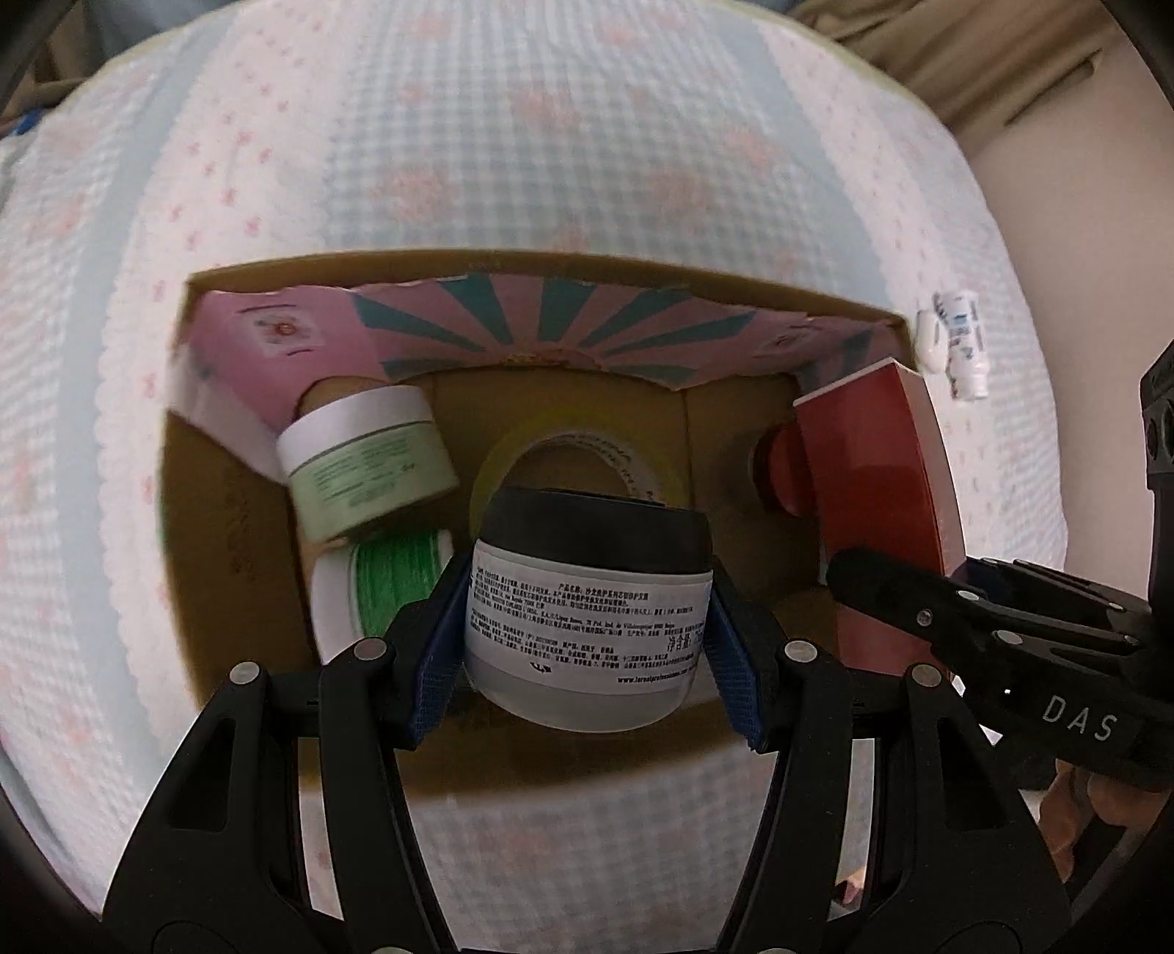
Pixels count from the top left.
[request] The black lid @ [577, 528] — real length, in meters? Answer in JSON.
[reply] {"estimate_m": 0.049}
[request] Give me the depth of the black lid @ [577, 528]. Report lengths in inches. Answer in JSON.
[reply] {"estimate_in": 3.2}
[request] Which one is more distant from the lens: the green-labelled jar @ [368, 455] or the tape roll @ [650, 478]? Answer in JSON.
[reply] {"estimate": "tape roll"}
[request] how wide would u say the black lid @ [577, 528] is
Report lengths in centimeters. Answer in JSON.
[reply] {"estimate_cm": 1.3}
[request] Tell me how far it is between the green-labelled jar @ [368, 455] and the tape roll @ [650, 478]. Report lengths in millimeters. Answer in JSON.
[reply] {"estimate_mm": 121}
